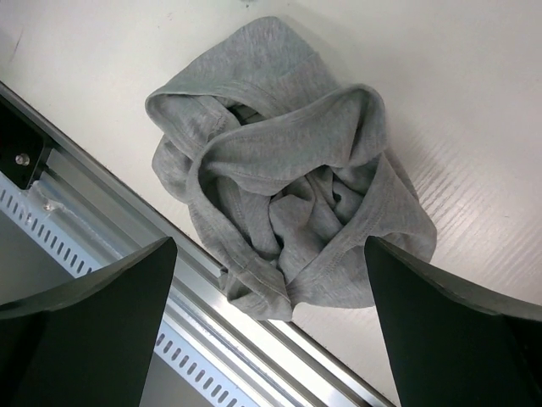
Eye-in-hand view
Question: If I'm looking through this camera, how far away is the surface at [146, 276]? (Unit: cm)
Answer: Approx. 11.9 cm

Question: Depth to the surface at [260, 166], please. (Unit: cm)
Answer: Approx. 21.7 cm

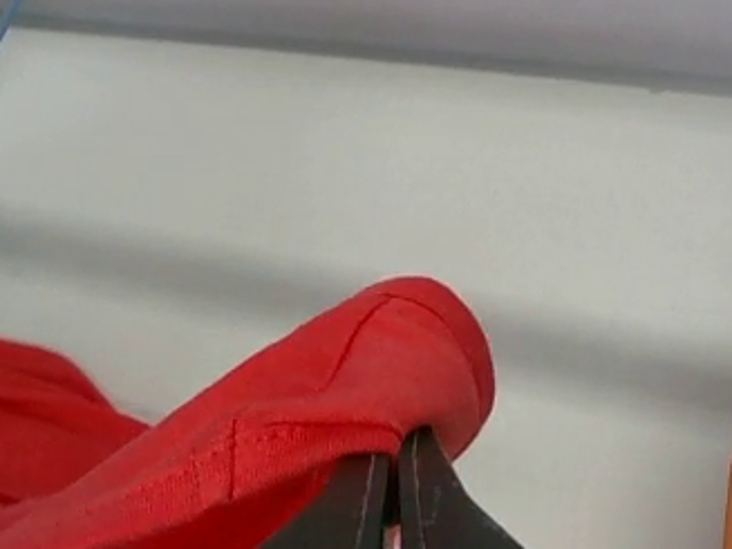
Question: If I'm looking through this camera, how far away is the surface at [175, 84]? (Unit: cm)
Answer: Approx. 78.4 cm

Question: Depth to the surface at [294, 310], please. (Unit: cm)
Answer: Approx. 61.6 cm

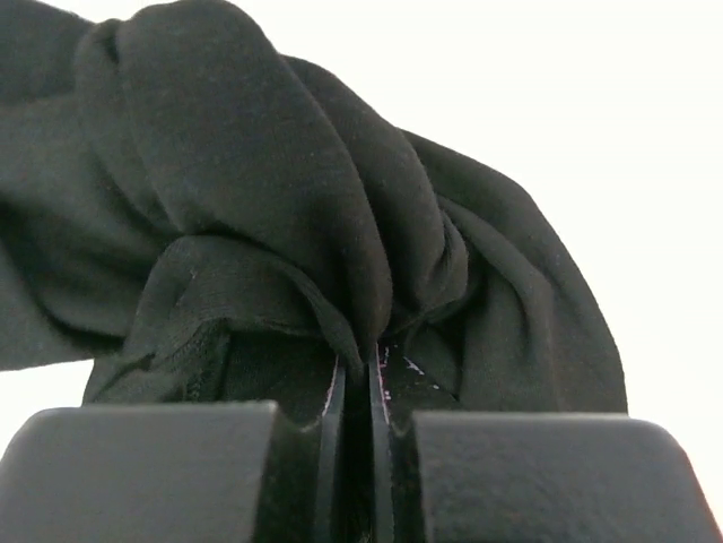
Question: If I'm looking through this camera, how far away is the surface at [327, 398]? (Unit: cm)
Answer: Approx. 8.2 cm

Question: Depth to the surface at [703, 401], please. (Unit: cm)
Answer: Approx. 18.1 cm

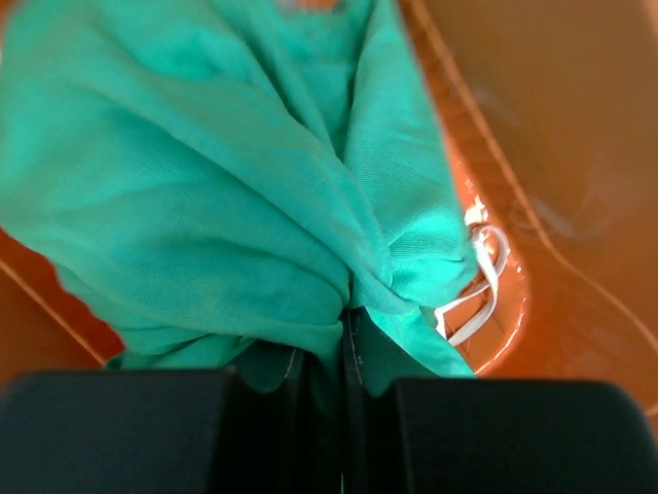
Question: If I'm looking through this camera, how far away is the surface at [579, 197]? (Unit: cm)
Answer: Approx. 19.8 cm

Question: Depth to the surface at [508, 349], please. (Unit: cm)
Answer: Approx. 29.5 cm

